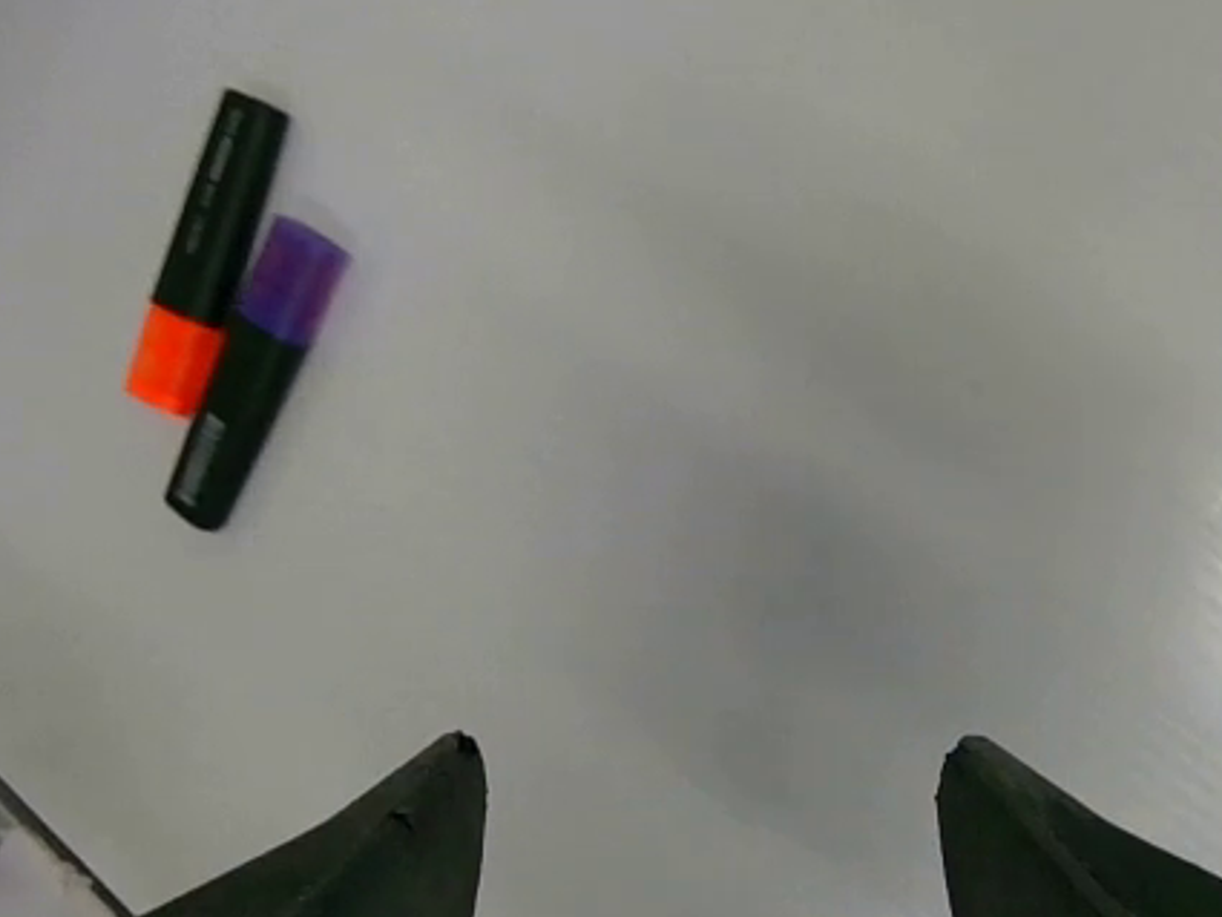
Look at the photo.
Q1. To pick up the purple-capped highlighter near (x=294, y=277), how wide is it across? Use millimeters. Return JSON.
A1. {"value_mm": 24}

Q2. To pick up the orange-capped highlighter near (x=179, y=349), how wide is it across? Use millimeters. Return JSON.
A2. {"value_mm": 24}

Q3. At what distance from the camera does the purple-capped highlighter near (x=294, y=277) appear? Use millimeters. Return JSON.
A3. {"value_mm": 349}

